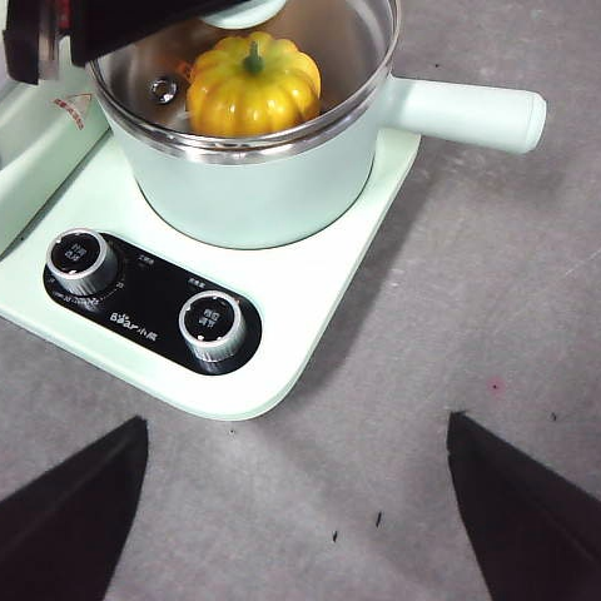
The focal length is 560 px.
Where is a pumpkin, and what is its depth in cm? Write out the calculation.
Position in the image: (254, 84)
Edge pixels: (189, 84), (321, 84)
Size in pixels = 321 - 189 = 132 px
True size ~ 7.6 cm
Distance = focal length * true size / size in pixels = 560 * 7.6 / 132 = 32.2 cm
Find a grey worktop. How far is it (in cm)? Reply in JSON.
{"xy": [536, 288], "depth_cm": 37.7}
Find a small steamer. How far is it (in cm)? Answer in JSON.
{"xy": [262, 182], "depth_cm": 27.7}
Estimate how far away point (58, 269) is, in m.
0.306
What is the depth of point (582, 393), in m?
0.346
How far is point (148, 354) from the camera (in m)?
0.305
